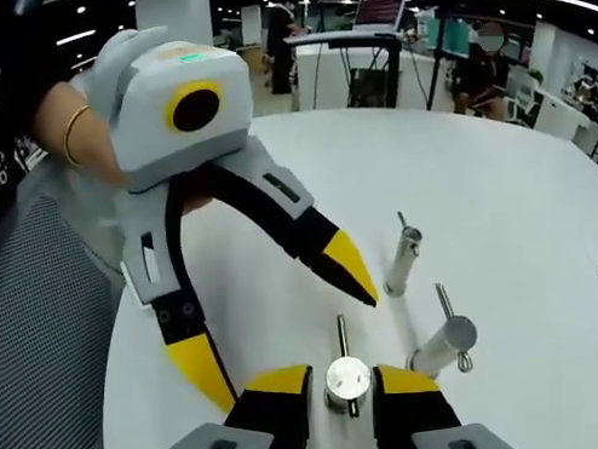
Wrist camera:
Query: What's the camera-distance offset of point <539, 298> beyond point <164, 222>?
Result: It's 4.0 centimetres deeper.
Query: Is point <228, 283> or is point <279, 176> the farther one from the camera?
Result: Point <228, 283> lies farther out.
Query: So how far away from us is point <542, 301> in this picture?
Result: The camera is 15.0 centimetres from point <542, 301>.
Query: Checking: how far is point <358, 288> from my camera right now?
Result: Close to 13.8 centimetres.
